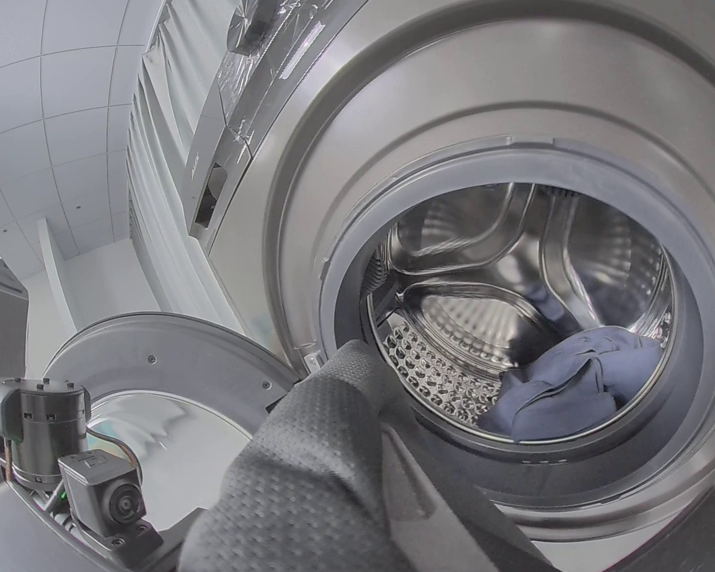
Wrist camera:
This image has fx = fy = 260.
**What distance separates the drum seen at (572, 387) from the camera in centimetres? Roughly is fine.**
25 cm

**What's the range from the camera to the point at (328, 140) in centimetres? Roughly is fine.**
16 cm

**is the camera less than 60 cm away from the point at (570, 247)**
yes

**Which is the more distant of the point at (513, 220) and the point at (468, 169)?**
the point at (513, 220)

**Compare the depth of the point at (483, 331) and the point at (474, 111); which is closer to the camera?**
the point at (474, 111)

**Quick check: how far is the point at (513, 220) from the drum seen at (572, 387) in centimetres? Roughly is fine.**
25 cm

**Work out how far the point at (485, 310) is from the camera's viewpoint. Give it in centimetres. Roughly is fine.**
44 cm

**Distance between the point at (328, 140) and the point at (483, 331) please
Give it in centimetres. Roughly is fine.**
45 cm

